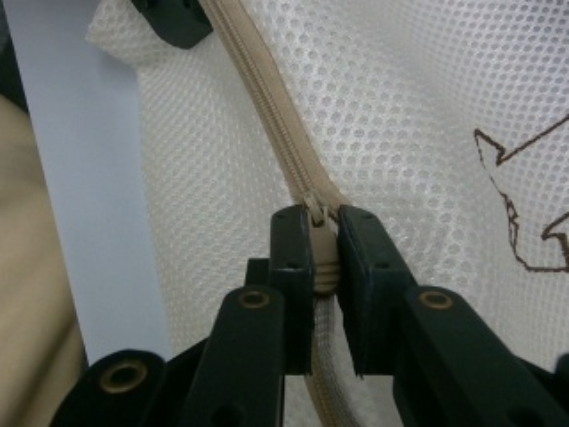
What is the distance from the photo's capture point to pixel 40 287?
18.5 cm

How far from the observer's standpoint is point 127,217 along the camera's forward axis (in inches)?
6.90

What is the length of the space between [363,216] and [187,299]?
2.80 inches

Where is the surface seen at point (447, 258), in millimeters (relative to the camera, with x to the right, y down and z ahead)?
(41, 11, 96)

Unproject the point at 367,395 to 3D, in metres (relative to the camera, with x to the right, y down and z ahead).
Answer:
(0.020, 0.045, 0.095)

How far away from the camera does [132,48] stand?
165mm

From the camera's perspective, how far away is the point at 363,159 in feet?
0.321

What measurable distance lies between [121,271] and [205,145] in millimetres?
74

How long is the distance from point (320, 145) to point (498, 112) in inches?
4.07

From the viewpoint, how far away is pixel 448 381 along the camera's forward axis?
0.053 metres

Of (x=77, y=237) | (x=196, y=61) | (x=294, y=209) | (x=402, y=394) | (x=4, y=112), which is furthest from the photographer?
(x=4, y=112)

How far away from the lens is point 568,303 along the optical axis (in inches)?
5.68

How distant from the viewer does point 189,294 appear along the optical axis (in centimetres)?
13.0

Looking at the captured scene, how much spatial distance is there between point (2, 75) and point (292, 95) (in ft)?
0.817

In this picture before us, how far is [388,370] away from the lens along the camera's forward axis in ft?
0.250

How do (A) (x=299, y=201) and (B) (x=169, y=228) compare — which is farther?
(B) (x=169, y=228)

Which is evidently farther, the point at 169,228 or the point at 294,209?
the point at 169,228
